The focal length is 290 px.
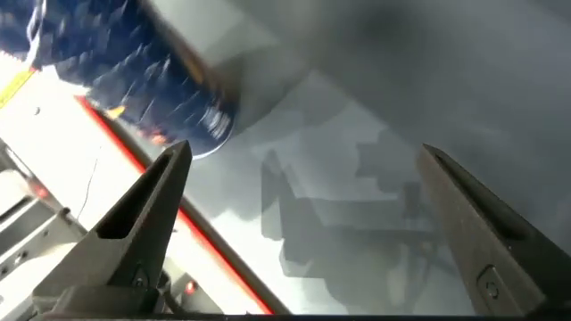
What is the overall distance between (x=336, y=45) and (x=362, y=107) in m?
0.06

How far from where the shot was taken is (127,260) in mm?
71

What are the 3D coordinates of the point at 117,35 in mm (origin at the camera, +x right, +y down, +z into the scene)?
(-63, -47, 110)

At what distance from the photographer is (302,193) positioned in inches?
8.91

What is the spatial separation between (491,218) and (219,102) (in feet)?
0.57

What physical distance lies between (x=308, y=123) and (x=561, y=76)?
0.19m

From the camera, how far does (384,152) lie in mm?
228

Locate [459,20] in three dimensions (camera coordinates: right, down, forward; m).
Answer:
(0.143, -0.114, 0.235)

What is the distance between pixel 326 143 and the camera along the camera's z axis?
9.28 inches

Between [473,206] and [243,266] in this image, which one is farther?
[243,266]

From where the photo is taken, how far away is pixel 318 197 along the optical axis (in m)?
0.22

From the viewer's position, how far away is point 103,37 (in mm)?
106

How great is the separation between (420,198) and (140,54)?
0.662ft

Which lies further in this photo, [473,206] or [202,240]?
[202,240]

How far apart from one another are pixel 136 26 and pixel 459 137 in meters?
0.22

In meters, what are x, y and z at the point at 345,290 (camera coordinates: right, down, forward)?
(0.043, 0.092, 0.204)

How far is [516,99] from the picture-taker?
0.714ft

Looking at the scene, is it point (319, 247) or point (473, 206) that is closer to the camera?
point (473, 206)

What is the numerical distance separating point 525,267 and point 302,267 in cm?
15.9

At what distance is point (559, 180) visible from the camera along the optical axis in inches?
7.99

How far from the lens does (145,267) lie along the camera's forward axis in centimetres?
8.1
